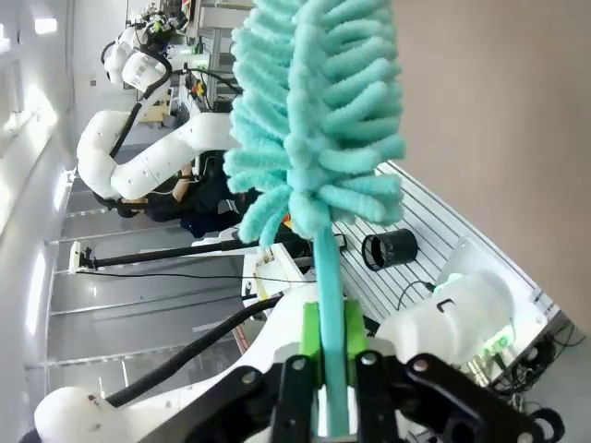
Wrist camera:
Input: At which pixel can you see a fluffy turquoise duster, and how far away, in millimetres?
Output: column 314, row 119, 112 mm
